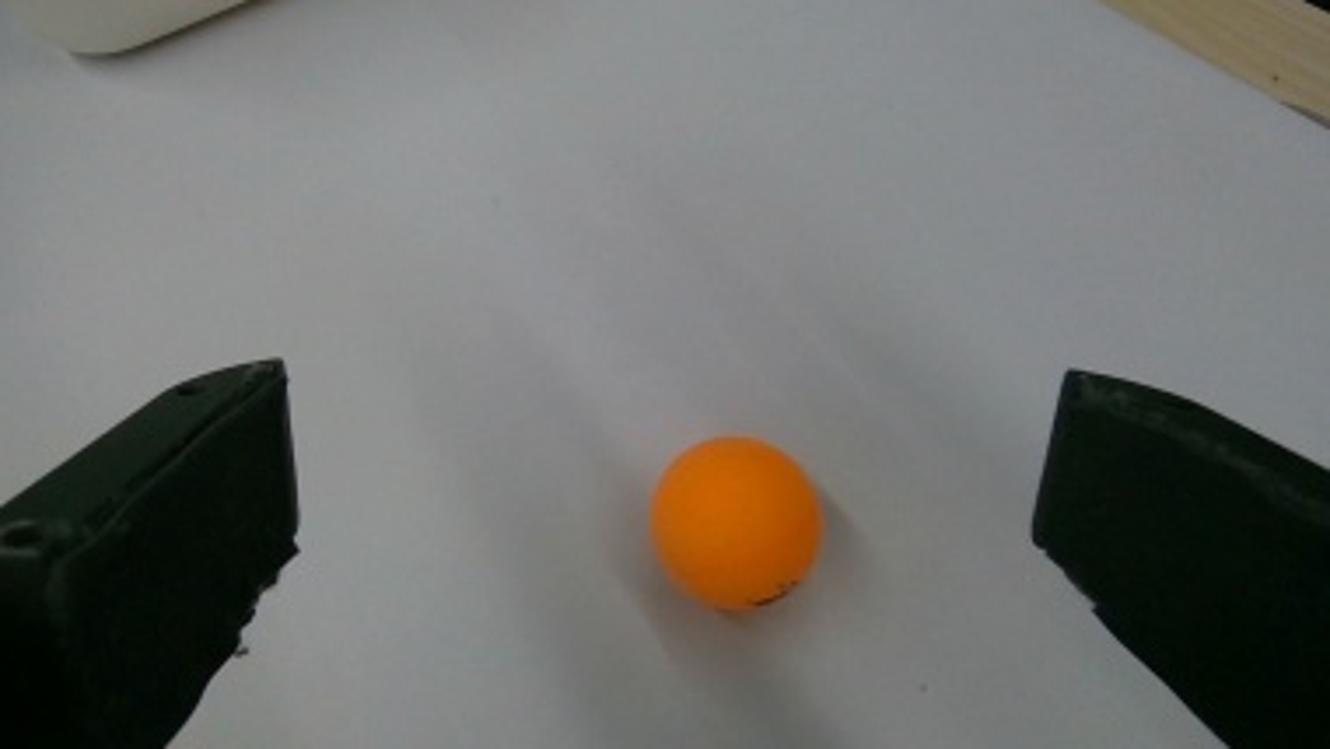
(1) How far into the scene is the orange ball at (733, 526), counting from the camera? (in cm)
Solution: Roughly 17.1 centimetres.
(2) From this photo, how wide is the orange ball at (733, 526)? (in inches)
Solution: About 1.6 inches.
